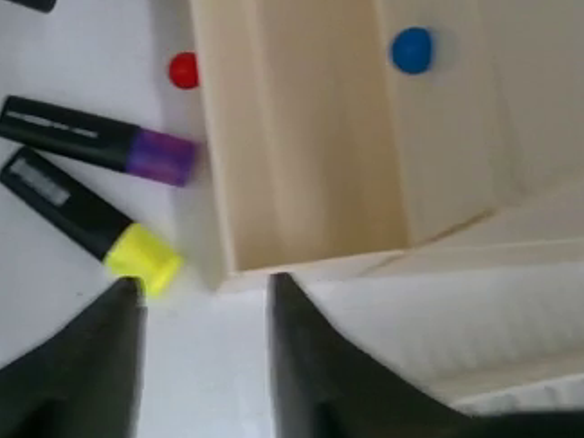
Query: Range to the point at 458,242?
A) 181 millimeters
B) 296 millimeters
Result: B)
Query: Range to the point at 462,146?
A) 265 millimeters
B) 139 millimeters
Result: A)
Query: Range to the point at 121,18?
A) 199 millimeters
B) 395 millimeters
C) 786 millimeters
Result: B)
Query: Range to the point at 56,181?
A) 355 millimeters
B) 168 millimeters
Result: A)
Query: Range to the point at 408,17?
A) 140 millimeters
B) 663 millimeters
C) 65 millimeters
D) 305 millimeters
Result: D)
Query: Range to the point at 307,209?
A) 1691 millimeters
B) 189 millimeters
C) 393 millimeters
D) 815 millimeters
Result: C)
